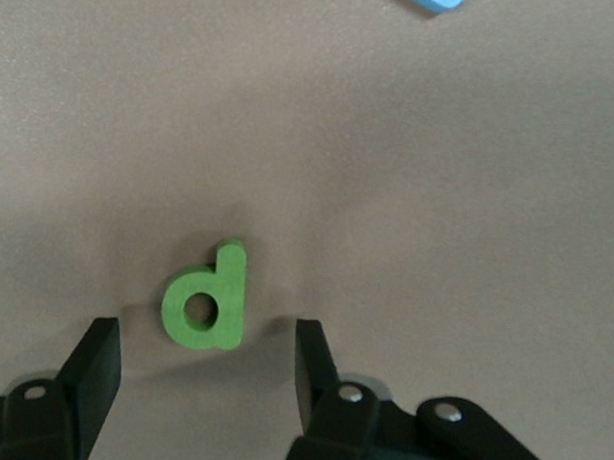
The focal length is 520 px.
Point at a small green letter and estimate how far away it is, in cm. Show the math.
Position in the image: (224, 281)
Endpoints: (166, 291), (244, 294)
Span in the image = √((244 − 166)² + (294 − 291)²) = 78 px
True span ≈ 2.3 cm
Distance from the camera = focal length × true span / span in the image = 520 × 2.3 / 78 = 15.3 cm
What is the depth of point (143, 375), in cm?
16.3
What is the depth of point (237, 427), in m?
0.166
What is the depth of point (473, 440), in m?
0.097
